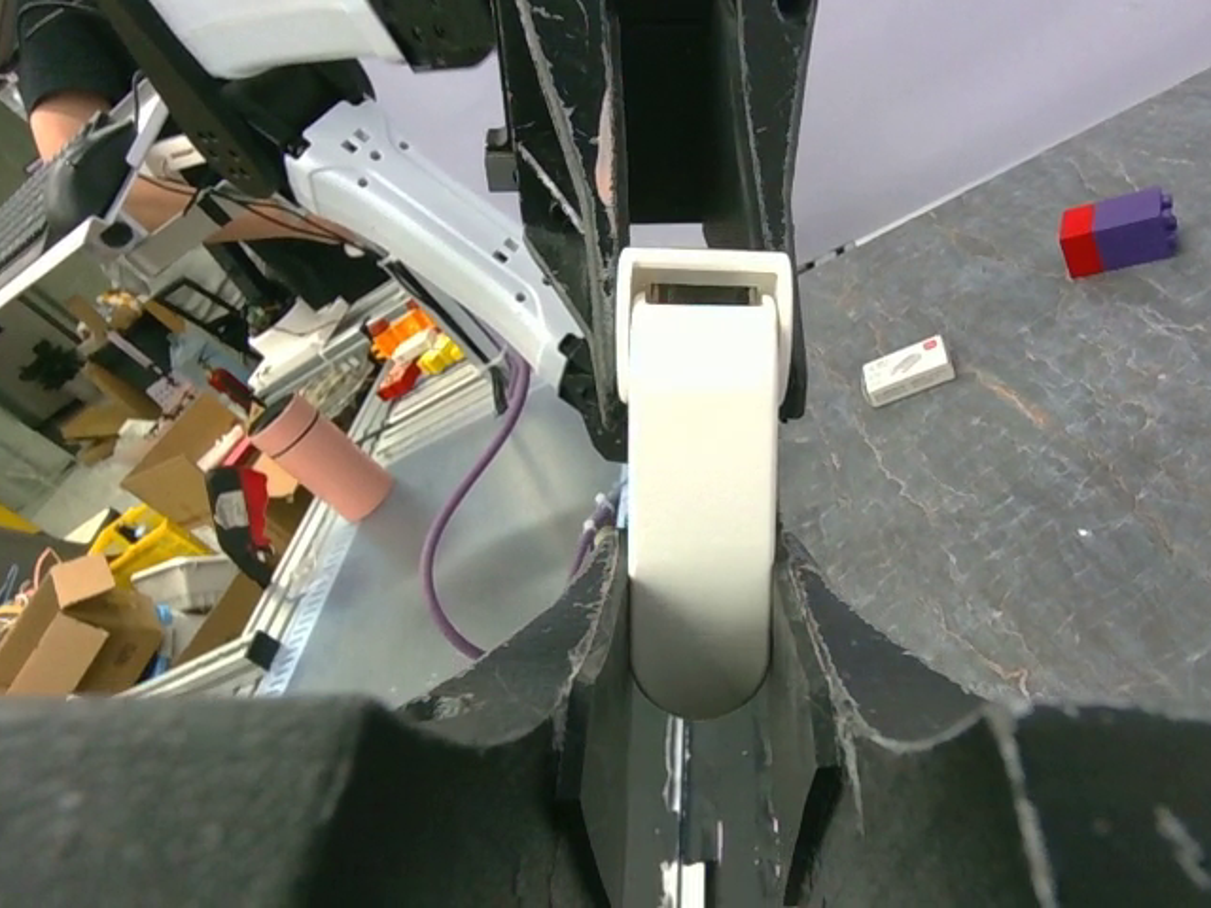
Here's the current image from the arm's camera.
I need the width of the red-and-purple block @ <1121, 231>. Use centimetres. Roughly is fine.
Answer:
4 centimetres
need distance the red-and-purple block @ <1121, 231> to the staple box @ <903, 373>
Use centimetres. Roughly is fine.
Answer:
15 centimetres
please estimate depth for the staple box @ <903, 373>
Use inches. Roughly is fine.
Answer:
21 inches
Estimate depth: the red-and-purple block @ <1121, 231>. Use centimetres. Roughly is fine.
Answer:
49 centimetres
